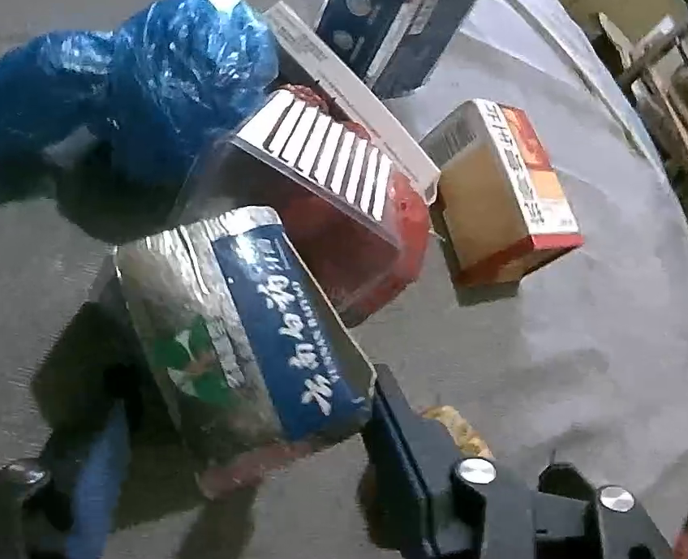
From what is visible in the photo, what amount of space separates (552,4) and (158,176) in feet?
2.034

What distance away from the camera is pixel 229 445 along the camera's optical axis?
0.094m

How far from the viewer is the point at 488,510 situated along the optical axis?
2.86 inches

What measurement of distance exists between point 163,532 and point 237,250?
0.097 metres

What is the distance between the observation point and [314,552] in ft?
0.513

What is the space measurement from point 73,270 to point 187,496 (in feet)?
0.277

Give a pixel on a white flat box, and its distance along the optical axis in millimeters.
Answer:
[350,90], 193 millimeters

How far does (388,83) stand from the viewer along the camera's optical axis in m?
0.250

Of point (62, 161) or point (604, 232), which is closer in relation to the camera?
point (62, 161)

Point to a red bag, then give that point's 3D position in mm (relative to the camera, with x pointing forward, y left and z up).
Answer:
(391, 226), at (126, -12, 13)

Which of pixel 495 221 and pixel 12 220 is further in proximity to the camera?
pixel 495 221

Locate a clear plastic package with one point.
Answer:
(310, 169)

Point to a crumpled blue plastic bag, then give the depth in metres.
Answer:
[116,90], 0.126 metres

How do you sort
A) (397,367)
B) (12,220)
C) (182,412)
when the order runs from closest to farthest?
(182,412)
(12,220)
(397,367)

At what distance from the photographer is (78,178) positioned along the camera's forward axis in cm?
16.0

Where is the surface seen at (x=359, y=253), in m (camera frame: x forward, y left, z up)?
(0.126, -0.004, 0.006)

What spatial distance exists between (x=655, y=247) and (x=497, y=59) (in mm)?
222

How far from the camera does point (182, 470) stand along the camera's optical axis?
0.476 feet

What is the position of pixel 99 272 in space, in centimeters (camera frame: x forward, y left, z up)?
(14.9, 7.9, 0.2)

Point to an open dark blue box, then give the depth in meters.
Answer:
(399, 16), 0.200 meters

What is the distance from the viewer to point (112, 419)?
0.296ft

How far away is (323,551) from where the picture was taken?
158mm
